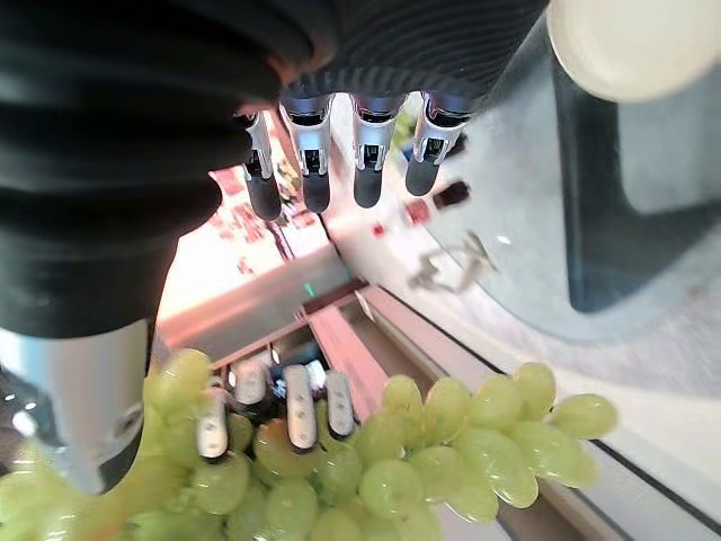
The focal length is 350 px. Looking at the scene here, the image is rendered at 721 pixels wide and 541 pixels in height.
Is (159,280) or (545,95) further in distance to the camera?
(545,95)

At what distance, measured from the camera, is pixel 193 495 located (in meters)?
0.113

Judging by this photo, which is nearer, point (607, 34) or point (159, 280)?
point (159, 280)

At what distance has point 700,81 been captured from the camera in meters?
0.327

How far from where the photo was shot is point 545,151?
1.744 feet

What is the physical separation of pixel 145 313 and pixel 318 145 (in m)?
0.124

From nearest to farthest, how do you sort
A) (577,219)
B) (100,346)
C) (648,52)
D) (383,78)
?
1. (100,346)
2. (383,78)
3. (648,52)
4. (577,219)

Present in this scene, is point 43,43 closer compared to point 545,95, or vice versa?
point 43,43

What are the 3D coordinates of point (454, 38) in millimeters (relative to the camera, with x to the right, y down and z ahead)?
(22, -50, 71)

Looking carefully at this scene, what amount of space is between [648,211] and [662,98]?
0.440 feet

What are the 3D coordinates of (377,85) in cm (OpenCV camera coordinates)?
(0.8, -4.5, 8.0)

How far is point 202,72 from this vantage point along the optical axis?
50 millimetres

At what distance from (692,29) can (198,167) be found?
470 millimetres

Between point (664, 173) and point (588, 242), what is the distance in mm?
151

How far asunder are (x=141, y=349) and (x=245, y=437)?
68 mm

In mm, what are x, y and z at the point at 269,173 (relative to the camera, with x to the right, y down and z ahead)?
(-33, -51, 158)

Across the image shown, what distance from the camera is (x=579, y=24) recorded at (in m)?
0.382

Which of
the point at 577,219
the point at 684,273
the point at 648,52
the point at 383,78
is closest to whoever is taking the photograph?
the point at 383,78

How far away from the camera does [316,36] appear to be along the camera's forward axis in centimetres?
6.0

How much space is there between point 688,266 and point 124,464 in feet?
1.895

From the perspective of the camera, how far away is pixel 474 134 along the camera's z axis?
64.9cm

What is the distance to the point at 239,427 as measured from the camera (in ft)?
0.402

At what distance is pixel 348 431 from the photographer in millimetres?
128
